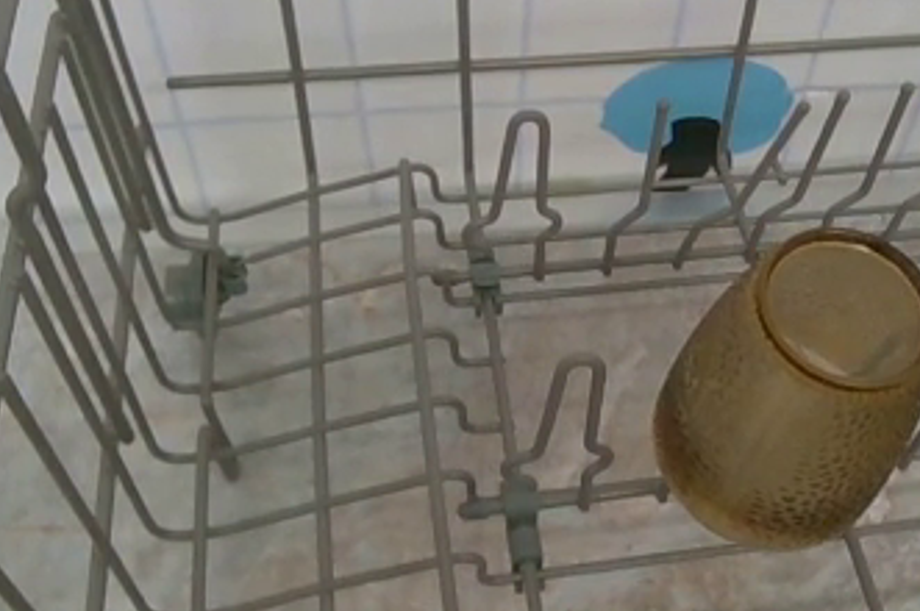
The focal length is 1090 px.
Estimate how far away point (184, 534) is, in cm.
38.6
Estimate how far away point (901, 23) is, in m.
0.490
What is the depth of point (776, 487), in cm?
29.2
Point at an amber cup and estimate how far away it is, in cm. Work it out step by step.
Location: (796, 392)
Endpoints: (705, 527), (899, 250)
Apparent size = √((899 - 705)² + (527 - 250)²) = 338 px
Real size ≈ 9.4 cm
Depth = focal length · real size / apparent size = 1090 · 9.4 / 338 = 30.3 cm
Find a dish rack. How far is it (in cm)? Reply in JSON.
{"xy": [309, 509], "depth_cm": 39.3}
